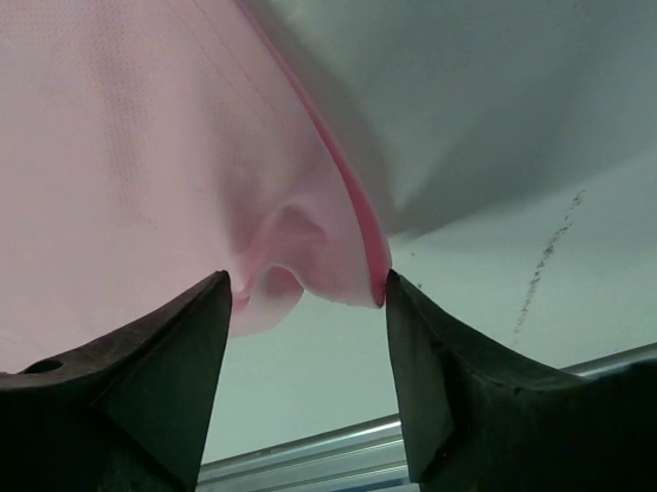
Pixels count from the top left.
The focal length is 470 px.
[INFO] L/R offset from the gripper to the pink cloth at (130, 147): Left by 0.06 meters.
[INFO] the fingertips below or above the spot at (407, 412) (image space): Above.
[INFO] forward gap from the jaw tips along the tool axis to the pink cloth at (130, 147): 0.03 meters.
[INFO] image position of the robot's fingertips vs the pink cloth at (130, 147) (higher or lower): Lower.
